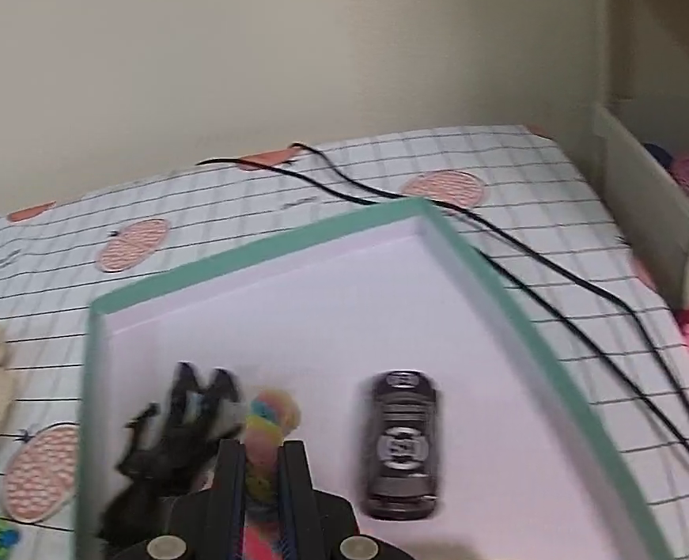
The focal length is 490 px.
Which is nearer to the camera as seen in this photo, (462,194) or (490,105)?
(462,194)

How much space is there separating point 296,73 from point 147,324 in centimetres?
30.0

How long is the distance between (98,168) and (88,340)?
0.335 m

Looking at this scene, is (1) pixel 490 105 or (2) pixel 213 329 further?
(1) pixel 490 105

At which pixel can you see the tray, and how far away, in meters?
(483, 375), 0.241 meters

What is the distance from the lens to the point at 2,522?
185mm

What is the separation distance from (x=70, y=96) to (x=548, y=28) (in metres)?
0.515

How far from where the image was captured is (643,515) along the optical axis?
14.9 centimetres

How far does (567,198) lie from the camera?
0.349m

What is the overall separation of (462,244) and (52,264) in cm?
34.8

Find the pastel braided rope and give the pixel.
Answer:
[270,425]

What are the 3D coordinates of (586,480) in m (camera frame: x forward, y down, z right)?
(0.187, 0.085, 0.113)

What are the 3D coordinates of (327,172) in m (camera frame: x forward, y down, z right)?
(0.418, -0.093, -0.013)

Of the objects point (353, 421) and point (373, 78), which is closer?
point (353, 421)

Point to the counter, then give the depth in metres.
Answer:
(326,180), 0.410 metres

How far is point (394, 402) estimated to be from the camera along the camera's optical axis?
20.6 cm

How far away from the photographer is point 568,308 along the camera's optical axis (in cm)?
26.8

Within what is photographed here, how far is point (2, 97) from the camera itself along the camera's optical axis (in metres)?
0.438

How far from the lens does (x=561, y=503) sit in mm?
184

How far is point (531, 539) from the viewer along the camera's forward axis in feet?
0.570
